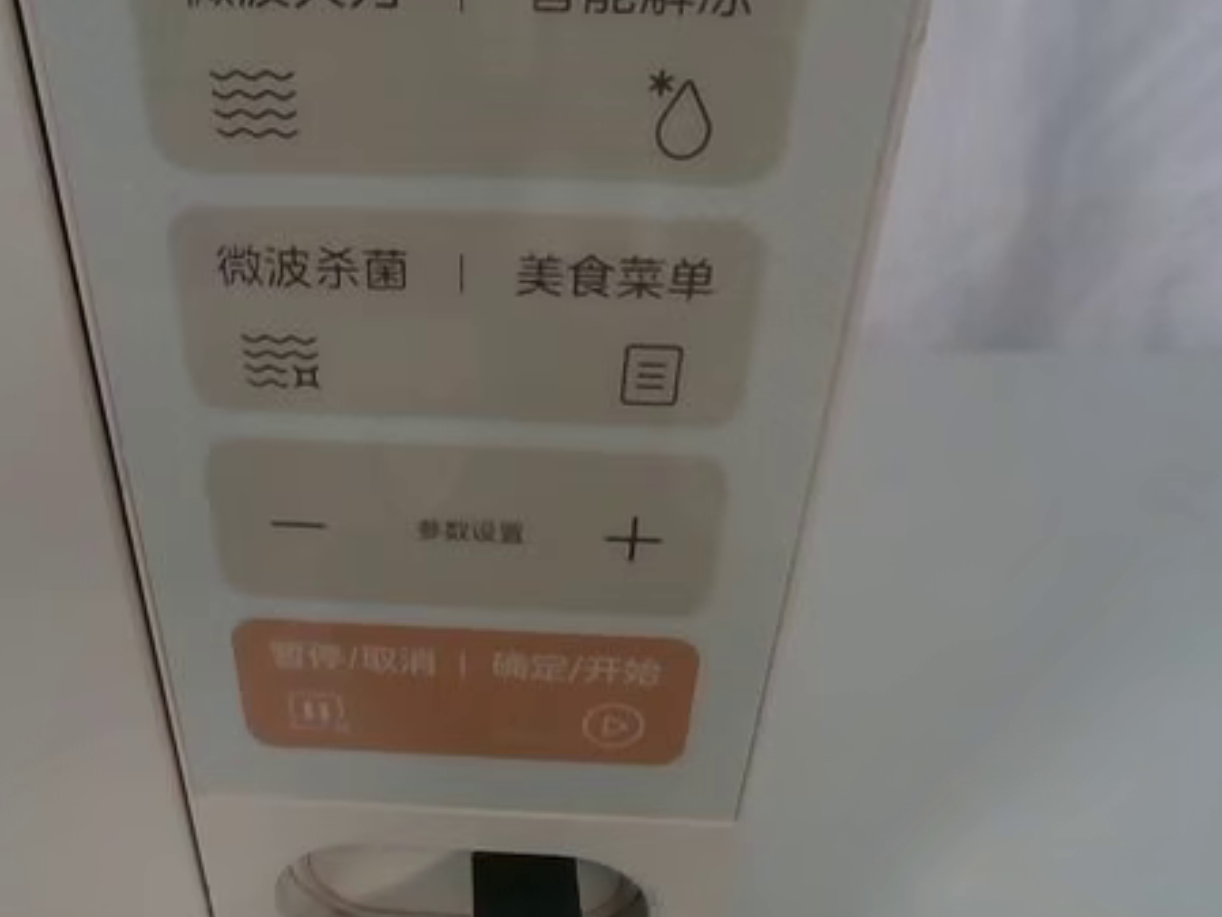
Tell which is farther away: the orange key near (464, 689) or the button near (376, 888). The button is farther.
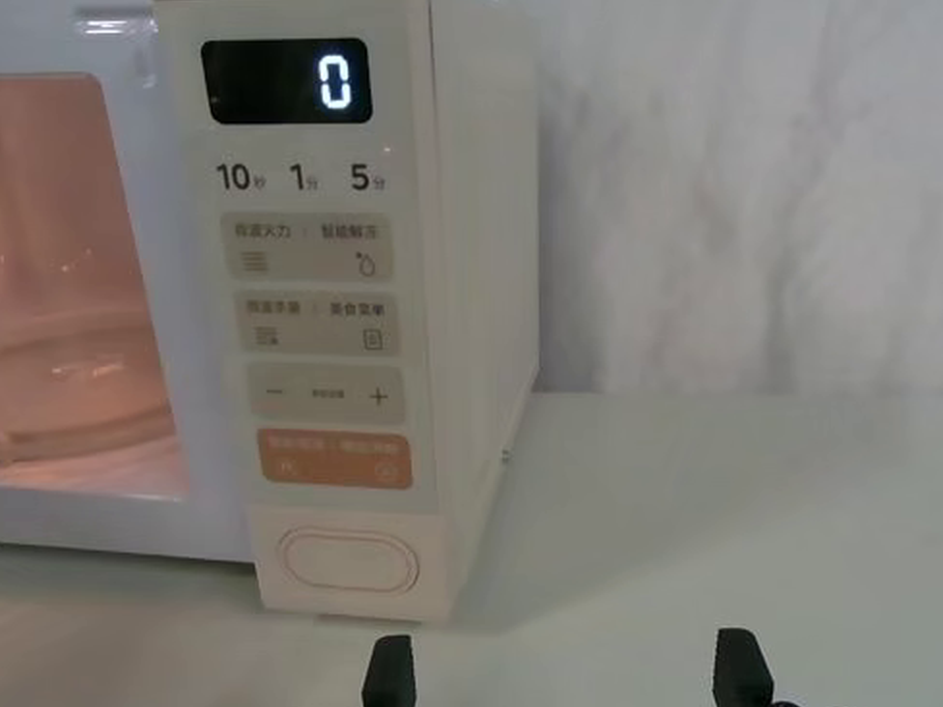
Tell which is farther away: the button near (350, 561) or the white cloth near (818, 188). The white cloth is farther.
